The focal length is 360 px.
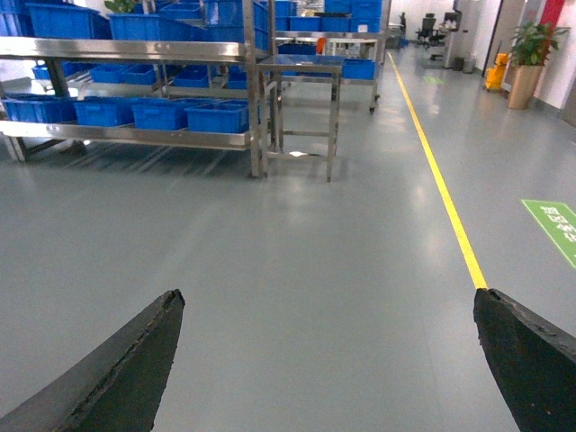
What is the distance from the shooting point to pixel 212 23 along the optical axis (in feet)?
8.14

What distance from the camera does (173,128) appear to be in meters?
2.45

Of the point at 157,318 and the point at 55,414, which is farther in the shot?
the point at 157,318

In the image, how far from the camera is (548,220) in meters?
2.15

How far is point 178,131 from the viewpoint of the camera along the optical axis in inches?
94.28

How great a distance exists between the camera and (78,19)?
219.6 centimetres

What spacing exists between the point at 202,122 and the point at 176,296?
2421 mm

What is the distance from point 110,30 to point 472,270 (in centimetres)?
264.5

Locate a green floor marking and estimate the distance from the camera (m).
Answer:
(553, 226), 2.102 m

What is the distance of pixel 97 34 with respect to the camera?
89.83 inches

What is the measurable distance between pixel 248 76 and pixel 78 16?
108.3 cm

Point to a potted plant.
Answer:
(530, 53)

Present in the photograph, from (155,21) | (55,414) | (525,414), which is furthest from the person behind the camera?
(155,21)

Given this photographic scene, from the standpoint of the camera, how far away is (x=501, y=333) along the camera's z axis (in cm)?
8.7

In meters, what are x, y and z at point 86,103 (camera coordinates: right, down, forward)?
(-1.432, -0.829, 2.490)

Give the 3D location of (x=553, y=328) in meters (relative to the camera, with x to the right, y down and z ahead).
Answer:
(0.061, 0.025, 0.084)

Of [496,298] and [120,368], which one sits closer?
[120,368]

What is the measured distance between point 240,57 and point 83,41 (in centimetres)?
97.1

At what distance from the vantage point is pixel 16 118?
99.98 inches
